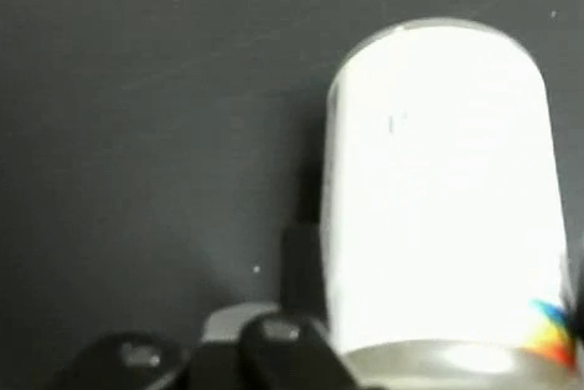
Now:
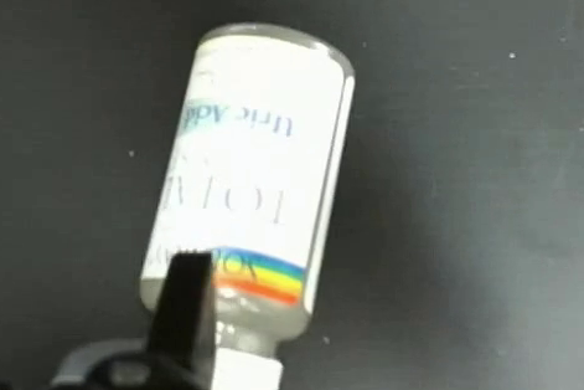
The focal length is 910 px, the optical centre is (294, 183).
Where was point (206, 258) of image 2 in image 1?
on the gripper
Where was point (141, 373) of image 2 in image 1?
on the gripper
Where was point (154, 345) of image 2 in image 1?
on the gripper
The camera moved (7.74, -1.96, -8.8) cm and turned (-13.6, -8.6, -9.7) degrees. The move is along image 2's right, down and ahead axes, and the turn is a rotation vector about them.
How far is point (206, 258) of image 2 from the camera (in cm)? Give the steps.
Same point in image 1: it moves with the camera, so can't triangulate
Depth by eye ≈ 14.9 cm
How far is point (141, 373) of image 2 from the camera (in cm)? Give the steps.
Same point in image 1: it moves with the camera, so can't triangulate
Depth by eye ≈ 11.4 cm
